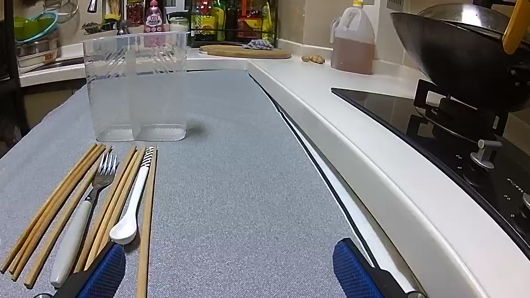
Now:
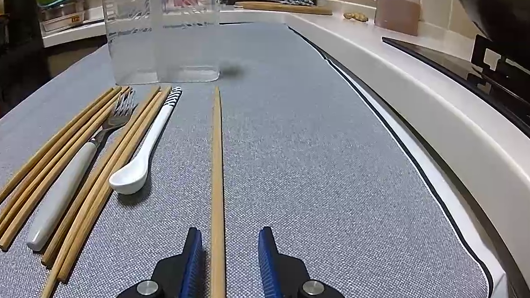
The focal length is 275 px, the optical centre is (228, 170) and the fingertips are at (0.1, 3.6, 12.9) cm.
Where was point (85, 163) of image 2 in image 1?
[85, 218]
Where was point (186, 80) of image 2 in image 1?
[158, 139]
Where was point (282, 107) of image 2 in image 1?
[237, 167]
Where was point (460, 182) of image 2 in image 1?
[377, 223]
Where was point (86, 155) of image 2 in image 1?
[85, 212]
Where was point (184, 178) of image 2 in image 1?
[163, 230]
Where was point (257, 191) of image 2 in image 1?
[217, 239]
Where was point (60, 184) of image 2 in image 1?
[69, 236]
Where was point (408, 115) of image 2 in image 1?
[341, 169]
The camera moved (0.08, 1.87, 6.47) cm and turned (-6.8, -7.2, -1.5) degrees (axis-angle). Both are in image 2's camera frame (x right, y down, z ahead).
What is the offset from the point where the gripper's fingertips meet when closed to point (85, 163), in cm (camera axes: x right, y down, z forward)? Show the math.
In image 1: (85, 218)
Lens distortion: too large to triangulate
Depth: about 17.9 cm
Right of the camera: about -10.3 cm
Down from the camera: about -0.6 cm
Offset = (right, down, depth) - fingertips = (-10.3, -0.6, 17.9) - (0.1, 3.6, 12.9) = (-10.4, -4.2, 5.0) cm
If I closed now, would that point be between the fingertips? no
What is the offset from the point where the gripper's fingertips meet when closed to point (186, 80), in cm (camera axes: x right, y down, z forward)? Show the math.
In image 1: (158, 139)
Lens distortion: too large to triangulate
Depth: about 32.7 cm
Right of the camera: about -5.2 cm
Down from the camera: about -11.2 cm
Offset = (right, down, depth) - fingertips = (-5.2, -11.2, 32.7) - (0.1, 3.6, 12.9) = (-5.3, -14.8, 19.8) cm
If I closed now, would that point be between the fingertips? no
